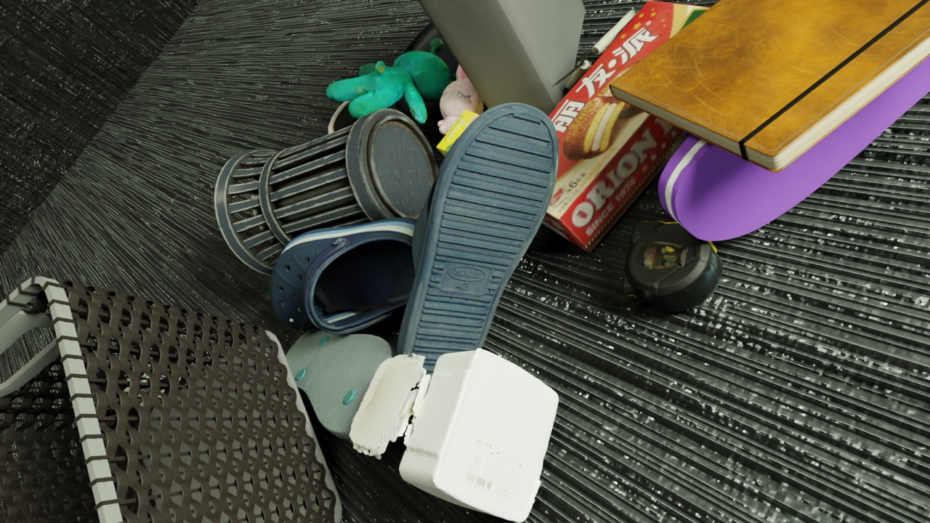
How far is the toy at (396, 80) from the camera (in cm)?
83.0
